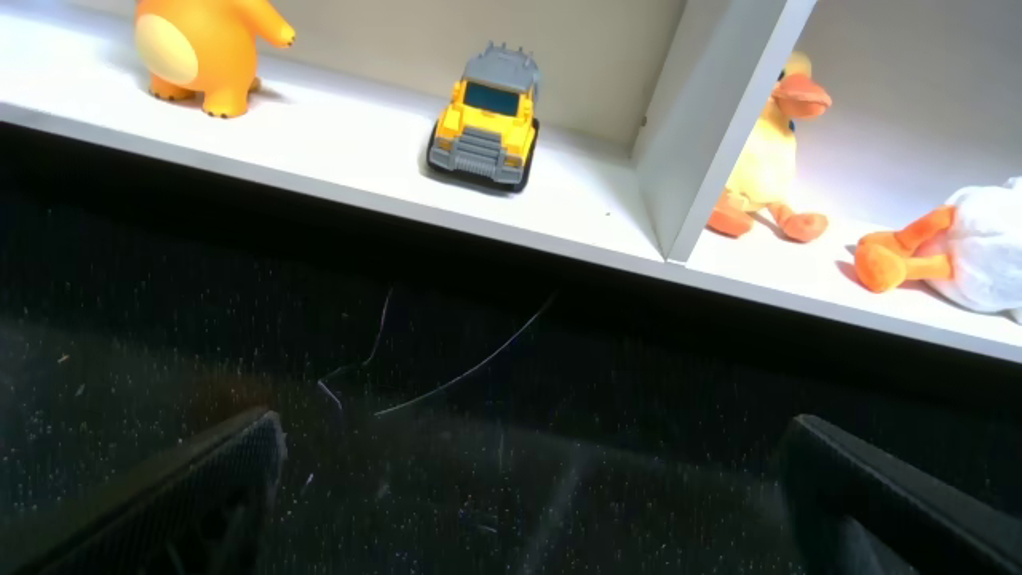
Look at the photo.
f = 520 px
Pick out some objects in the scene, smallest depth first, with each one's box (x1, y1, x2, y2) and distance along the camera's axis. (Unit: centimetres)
1. orange toy figure: [136, 0, 295, 118]; 29.2 cm
2. yellow toy truck: [426, 42, 540, 193]; 29.3 cm
3. white plush toy: [856, 177, 1022, 324]; 31.5 cm
4. yellow plush duck: [707, 53, 832, 243]; 34.2 cm

